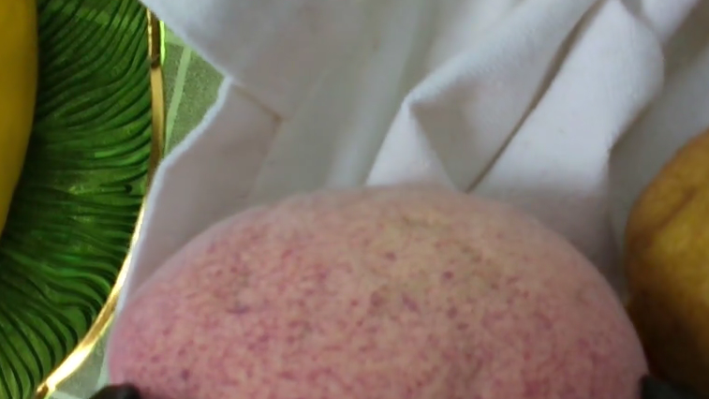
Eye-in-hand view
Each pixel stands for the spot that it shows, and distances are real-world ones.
Can you estimate how far the spot at pixel 33,136 is from the spot at pixel 117,234?
=> My estimate is 4.4 cm.
How far does the camera sit from the spot at pixel 33,136?
=> I'd say 25.8 cm.
I'd like the distance from the camera to the spot at pixel 602,193.
=> I'd say 16.2 cm.
ok so the spot at pixel 23,337 and the spot at pixel 432,36, which one is further away from the camera in this shot
=> The spot at pixel 23,337 is the farther one.
Camera distance of the spot at pixel 6,283?
=> About 26.2 cm.
